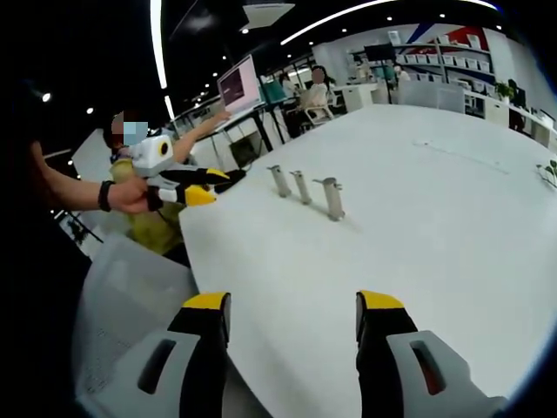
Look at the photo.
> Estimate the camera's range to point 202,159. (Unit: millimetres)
Roughly 1882 millimetres.
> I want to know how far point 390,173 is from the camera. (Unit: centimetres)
The camera is 31.6 centimetres from point 390,173.
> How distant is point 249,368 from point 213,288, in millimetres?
About 134 millimetres, straight-line.
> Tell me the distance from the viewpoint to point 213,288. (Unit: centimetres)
I'd estimate 24.0 centimetres.
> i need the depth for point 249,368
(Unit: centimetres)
Around 13.6 centimetres.
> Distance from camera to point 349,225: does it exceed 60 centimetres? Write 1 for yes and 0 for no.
0
